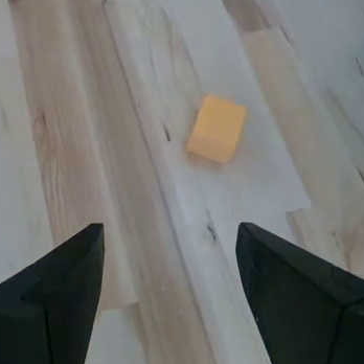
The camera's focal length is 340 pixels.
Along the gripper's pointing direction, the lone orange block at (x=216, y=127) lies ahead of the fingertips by 12 cm.
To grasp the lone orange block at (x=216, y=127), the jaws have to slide right.
